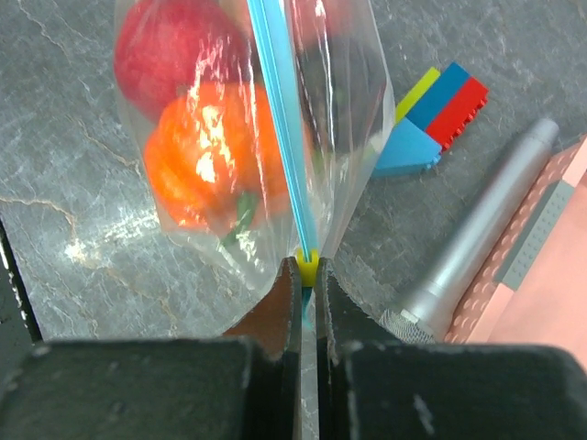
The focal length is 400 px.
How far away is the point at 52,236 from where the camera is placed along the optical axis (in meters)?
0.32

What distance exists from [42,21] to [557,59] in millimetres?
451

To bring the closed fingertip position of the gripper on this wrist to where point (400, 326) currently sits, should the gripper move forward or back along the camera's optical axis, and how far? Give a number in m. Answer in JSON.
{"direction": "forward", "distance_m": 0.122}

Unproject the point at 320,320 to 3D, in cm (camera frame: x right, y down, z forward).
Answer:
(0.6, 2.3, 9.0)

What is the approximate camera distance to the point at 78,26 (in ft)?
1.13

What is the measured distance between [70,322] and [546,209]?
0.35m

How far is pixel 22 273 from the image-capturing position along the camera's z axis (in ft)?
1.03

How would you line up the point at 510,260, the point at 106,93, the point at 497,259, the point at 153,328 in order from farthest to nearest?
the point at 106,93 → the point at 153,328 → the point at 497,259 → the point at 510,260

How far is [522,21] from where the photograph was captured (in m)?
0.35

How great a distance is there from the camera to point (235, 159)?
16.9cm

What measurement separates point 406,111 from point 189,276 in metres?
0.21

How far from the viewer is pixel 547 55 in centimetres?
34.5

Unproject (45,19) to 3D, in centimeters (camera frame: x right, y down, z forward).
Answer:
(-20.9, -16.9, 34.5)

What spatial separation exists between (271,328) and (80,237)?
28.7cm

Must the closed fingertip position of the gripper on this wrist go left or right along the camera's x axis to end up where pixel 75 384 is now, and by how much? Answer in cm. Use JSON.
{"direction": "left", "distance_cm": 2.4}

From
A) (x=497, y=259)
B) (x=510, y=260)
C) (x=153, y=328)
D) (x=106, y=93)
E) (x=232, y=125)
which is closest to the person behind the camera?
(x=232, y=125)

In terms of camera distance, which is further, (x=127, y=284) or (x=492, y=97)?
(x=492, y=97)

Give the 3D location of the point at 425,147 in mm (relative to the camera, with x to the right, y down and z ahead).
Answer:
(101, -56, 299)

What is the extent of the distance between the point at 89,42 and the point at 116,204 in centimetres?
14.2

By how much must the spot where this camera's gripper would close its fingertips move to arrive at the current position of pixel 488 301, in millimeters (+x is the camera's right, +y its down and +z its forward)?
(114, 33, 89)

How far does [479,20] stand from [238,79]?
0.29 meters

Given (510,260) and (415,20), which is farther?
(415,20)

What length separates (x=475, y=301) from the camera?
11.00 inches

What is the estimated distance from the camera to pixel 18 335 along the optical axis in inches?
12.10

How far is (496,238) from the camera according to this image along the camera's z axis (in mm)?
294

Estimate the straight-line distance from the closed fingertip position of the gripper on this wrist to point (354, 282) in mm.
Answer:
175

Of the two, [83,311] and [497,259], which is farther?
[83,311]
